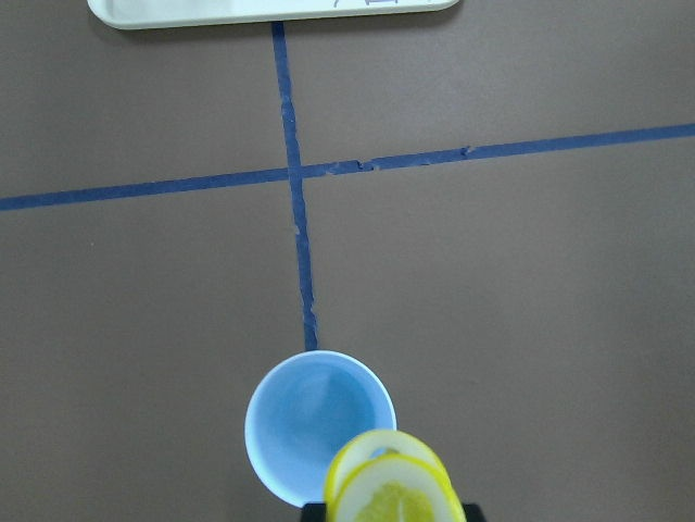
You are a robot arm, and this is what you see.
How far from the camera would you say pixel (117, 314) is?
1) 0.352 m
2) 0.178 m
1
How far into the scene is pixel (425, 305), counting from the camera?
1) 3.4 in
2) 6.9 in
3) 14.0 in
3
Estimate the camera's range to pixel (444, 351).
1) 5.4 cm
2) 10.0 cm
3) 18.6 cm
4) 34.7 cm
4
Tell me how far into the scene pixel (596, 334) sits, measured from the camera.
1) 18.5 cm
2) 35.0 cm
2
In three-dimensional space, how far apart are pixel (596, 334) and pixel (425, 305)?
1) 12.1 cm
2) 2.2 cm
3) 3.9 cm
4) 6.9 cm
1
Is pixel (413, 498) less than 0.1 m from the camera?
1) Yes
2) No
2
